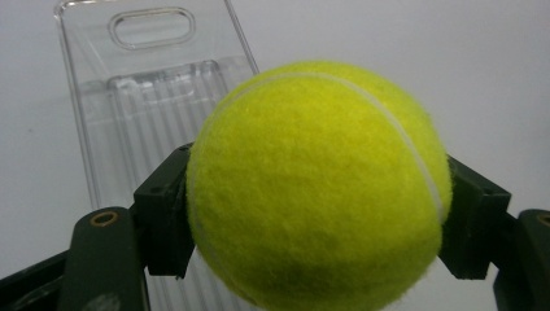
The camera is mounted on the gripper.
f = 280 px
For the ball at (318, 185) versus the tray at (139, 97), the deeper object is the tray.
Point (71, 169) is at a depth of 8.1 inches.
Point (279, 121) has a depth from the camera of 2.4 inches.
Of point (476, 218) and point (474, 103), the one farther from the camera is point (474, 103).
